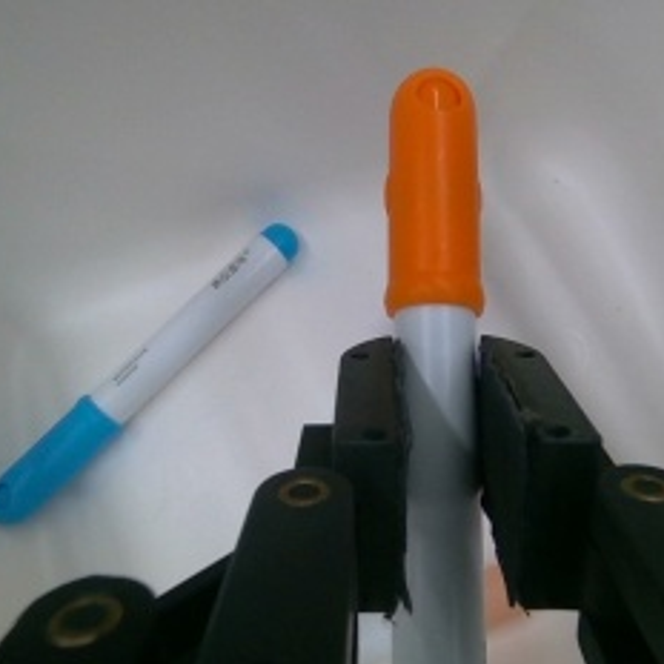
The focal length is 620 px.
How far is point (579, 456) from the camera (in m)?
0.07
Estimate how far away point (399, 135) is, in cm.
11.6
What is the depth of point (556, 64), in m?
0.19
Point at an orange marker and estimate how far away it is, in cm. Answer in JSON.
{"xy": [436, 201], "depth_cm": 10.7}
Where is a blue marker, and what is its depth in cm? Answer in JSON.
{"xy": [141, 370], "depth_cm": 20.9}
